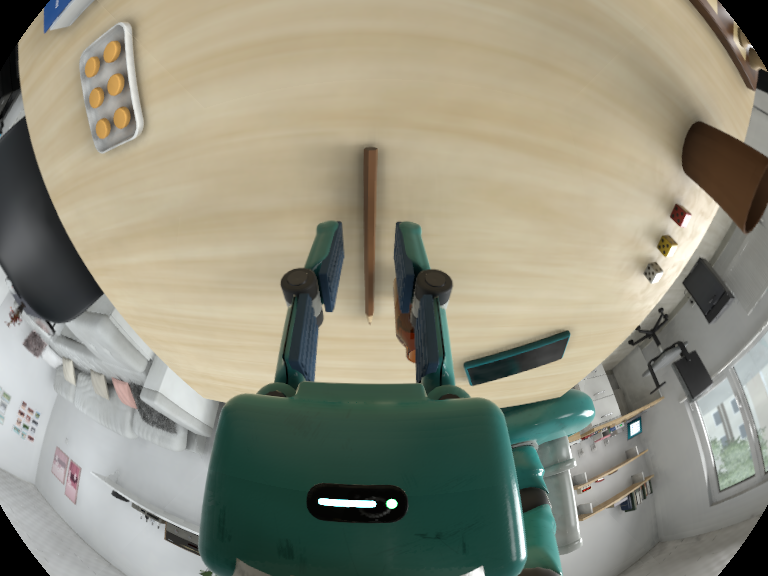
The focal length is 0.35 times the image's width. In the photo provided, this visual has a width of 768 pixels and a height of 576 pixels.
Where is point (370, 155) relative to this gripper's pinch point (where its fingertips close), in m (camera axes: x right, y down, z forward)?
(0.001, -0.056, -0.002)

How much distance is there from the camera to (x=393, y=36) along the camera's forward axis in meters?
0.090

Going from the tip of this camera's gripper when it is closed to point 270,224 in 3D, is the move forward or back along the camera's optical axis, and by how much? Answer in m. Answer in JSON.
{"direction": "forward", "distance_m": 0.035}

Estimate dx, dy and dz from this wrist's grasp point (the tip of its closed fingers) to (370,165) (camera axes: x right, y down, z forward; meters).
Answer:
(0.001, -0.051, 0.002)

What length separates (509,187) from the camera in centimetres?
15.3

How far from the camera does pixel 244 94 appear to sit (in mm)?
106

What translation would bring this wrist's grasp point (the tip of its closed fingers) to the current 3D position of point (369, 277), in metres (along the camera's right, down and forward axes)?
(-0.003, 0.009, 0.063)

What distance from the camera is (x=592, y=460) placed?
1724 mm

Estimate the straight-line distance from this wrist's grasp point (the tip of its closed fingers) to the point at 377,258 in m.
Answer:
0.060

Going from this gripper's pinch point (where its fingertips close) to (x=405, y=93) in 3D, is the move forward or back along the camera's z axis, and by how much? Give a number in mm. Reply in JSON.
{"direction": "back", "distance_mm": 21}

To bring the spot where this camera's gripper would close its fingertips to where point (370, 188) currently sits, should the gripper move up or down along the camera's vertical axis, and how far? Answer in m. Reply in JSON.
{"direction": "up", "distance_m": 0.041}

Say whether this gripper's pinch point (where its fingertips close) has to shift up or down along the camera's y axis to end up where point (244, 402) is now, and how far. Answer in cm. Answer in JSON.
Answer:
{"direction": "down", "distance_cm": 4.3}

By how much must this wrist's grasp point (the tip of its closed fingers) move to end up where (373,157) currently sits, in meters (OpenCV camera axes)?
(0.002, -0.055, -0.001)

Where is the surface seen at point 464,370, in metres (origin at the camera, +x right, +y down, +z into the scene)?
(0.107, 0.110, 0.332)

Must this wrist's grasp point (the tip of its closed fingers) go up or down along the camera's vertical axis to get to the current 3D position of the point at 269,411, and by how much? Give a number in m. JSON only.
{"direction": "down", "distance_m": 0.044}

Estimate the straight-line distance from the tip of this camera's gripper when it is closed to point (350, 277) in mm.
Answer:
76

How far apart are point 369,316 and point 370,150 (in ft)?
0.465

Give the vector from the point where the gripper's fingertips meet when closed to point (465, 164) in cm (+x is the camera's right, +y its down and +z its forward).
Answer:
(5.7, -5.8, 0.8)
